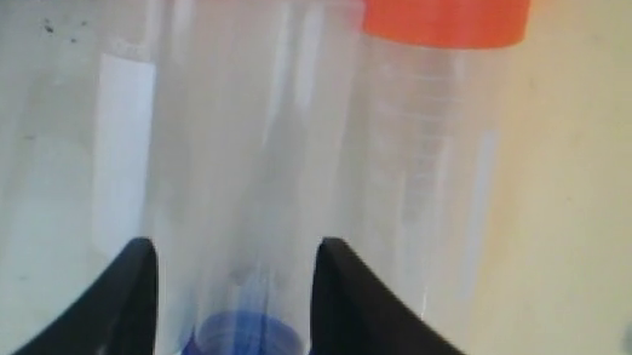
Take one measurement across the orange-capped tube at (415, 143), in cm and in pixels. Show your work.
Real span ≈ 3.7 cm
Endpoints: (347, 130), (494, 158)
Span in pixels = sqrt((494 - 347)^2 + (158 - 130)^2) = 150 px
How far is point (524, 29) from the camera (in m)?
0.127
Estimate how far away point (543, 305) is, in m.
0.164
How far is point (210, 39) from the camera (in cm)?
14.0
